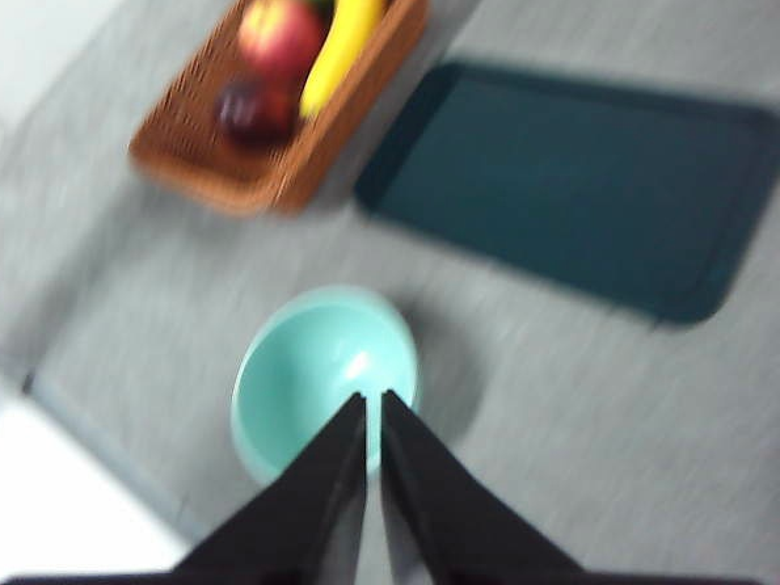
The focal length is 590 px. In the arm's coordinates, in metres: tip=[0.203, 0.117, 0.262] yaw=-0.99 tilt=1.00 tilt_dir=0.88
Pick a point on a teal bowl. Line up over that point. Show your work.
Teal bowl: pixel (336, 342)
Going straight down, the gripper lands at: (564, 552)
Gap right in the picture ≈ -0.118 m
Gap up in the picture ≈ 0.124 m
Picture right, in the arm's axes = (cos(yaw), sin(yaw)) = (cos(-0.99), sin(-0.99)) = (0.549, -0.836)
Picture up, in the arm's axes = (-sin(yaw), cos(yaw)) = (0.836, 0.549)
Move = gap right * picture right + gap up * picture up = -0.118 * (0.549, -0.836) + 0.124 * (0.836, 0.549) = (0.039, 0.167) m
Target = tip + move = (0.203, 0.117) + (0.039, 0.167) = (0.242, 0.284) m
Distance to move = sqrt(0.039^2 + 0.167^2) = 0.171 m
Lined up before moving (within 0.02 m)? 0.171 >= 0.02, so no
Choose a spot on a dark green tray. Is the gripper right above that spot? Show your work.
Dark green tray: pixel (627, 194)
Going straight down, the gripper lands at: (564, 552)
Gap right in the picture ≈ 0.075 m
Gap up in the picture ≈ 0.203 m
Picture right, in the arm's axes = (cos(yaw), sin(yaw)) = (cos(-0.99), sin(-0.99)) = (0.549, -0.836)
Picture up, in the arm's axes = (-sin(yaw), cos(yaw)) = (0.836, 0.549)
Move = gap right * picture right + gap up * picture up = 0.075 * (0.549, -0.836) + 0.203 * (0.836, 0.549) = (0.211, 0.049) m
Target = tip + move = (0.203, 0.117) + (0.211, 0.049) = (0.414, 0.166) m
Distance to move = sqrt(0.211^2 + 0.049^2) = 0.217 m
Lined up (within 0.02 m)? 0.217 >= 0.02, so no
